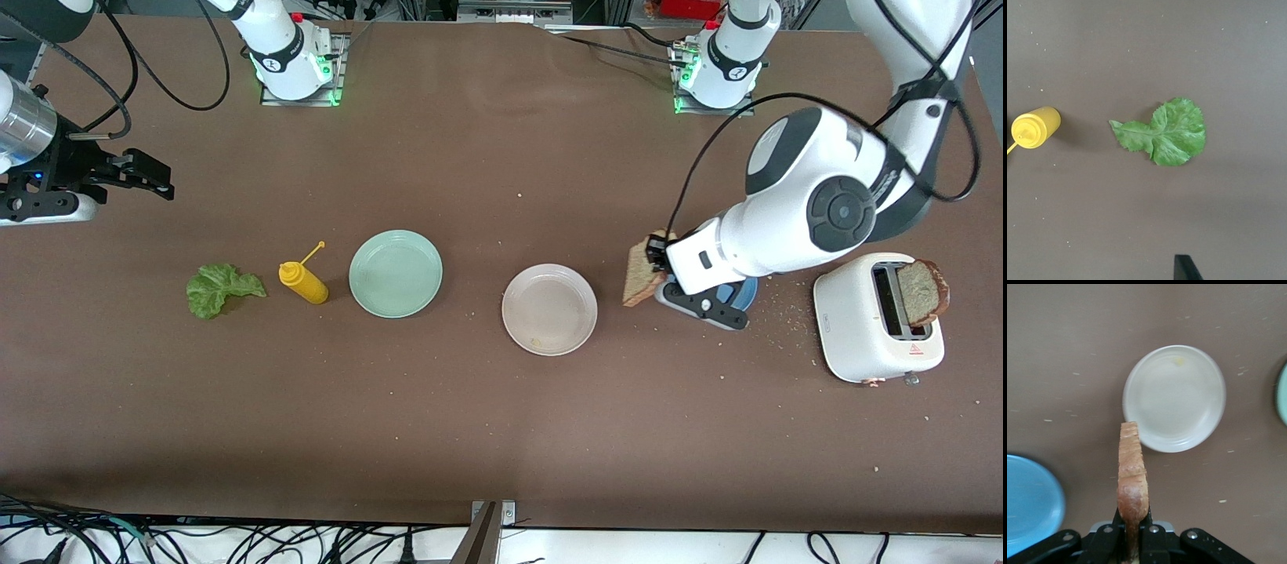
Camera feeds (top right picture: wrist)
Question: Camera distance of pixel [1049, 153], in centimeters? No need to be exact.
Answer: Close to 54 centimeters.

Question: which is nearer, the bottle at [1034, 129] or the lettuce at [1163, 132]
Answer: Going with the bottle.

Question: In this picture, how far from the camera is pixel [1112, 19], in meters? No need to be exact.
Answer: I'd estimate 0.51 meters.

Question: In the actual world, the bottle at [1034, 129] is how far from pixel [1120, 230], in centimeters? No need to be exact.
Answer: Estimated: 29 centimeters.

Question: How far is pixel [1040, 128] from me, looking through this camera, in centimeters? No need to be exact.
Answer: Close to 39 centimeters.

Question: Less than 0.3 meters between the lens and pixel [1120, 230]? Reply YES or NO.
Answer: NO

